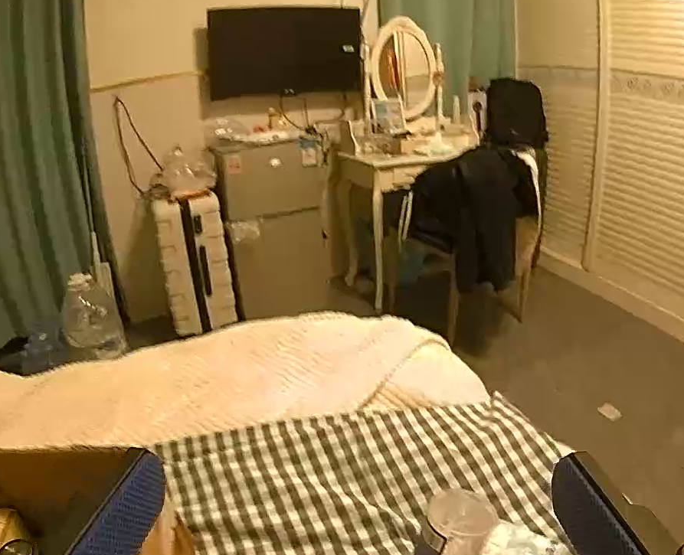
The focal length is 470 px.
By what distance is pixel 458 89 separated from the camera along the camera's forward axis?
7.729 ft

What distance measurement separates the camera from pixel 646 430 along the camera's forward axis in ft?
4.28

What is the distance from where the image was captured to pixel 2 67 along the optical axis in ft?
5.19

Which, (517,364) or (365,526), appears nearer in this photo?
(365,526)

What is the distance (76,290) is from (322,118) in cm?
137.0

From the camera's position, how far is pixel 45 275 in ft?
6.53

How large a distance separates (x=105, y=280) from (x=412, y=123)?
1.67 metres

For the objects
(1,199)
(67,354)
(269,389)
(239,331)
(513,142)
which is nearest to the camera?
(269,389)

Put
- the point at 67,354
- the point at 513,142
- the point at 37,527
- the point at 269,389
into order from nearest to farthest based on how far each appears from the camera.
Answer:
the point at 37,527 < the point at 269,389 < the point at 67,354 < the point at 513,142

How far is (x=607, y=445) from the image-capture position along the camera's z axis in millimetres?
1279

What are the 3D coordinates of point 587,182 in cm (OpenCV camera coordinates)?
(125.6, -51.5, 218.0)

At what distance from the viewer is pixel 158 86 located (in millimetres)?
1898

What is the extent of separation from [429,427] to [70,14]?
2182 millimetres

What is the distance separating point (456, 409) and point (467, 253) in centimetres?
113.3

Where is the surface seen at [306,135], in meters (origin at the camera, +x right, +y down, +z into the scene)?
(-0.151, -0.589, 1.902)

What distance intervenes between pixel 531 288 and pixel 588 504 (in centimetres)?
243.4

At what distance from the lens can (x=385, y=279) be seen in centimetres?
216.3

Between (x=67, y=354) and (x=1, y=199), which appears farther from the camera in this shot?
(x=1, y=199)

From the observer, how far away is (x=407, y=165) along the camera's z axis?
198.5 centimetres

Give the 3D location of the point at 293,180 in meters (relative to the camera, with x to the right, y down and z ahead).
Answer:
(-0.199, -0.401, 1.917)

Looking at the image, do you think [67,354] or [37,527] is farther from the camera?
[67,354]

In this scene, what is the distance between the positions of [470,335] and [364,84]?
1.29m

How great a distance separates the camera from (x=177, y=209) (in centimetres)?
171.8
